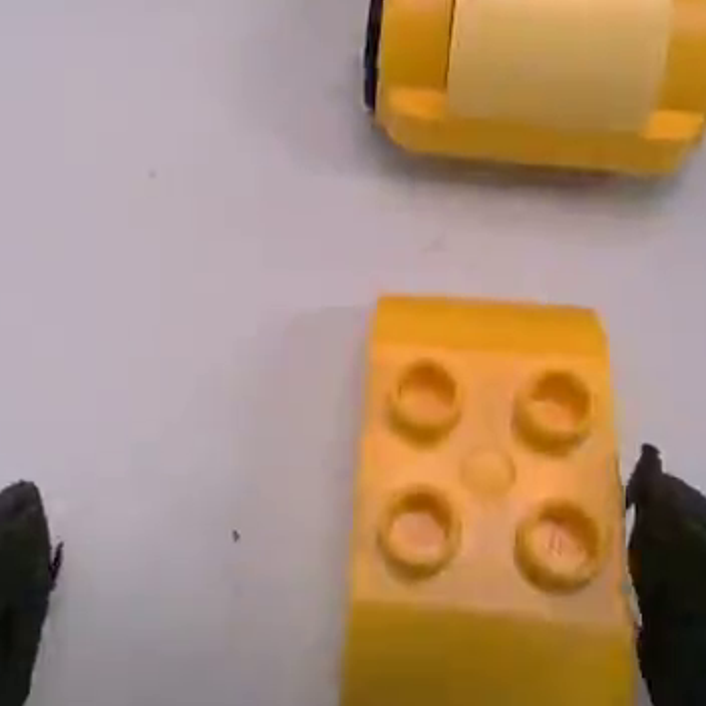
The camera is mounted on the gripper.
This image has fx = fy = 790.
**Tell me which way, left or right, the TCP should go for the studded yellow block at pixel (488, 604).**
right

